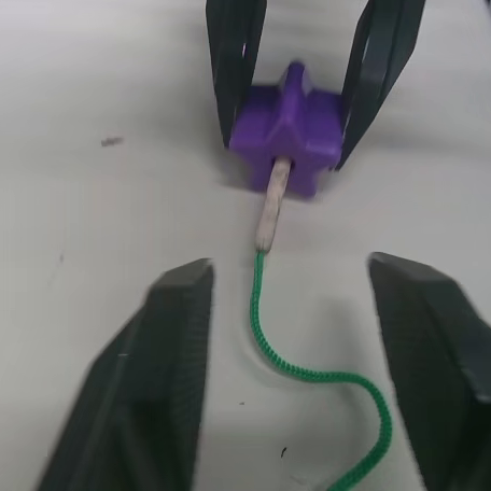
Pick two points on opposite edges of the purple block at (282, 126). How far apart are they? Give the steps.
Real size ≈ 3.1 cm
Edge pixels: (237, 121), (341, 134)
Size in the image = √((341 - 237)² + (134 - 121)²) = 105 px
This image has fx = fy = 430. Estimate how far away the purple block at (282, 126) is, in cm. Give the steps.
Depth = focal length · real size / size in the image = 430 · 3.1 / 105 = 12.7 cm
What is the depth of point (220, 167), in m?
0.142
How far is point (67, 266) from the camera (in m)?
0.118
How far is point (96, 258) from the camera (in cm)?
12.0
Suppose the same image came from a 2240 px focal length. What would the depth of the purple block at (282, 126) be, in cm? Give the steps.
Depth = focal length · real size / size in the image = 2240 · 3.1 / 105 = 66.1 cm
